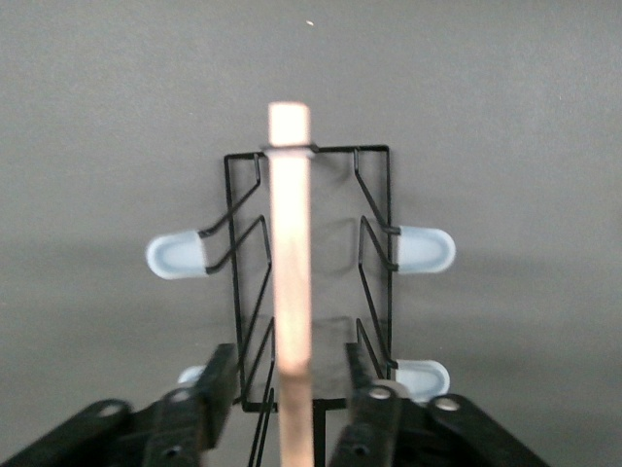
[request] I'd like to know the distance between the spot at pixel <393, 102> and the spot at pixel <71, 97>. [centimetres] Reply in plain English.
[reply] I get 26.0 centimeters.
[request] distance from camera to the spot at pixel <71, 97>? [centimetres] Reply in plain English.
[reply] It's roughly 30.2 centimeters from the lens.
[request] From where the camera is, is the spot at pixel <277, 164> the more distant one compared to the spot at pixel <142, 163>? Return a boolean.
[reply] False
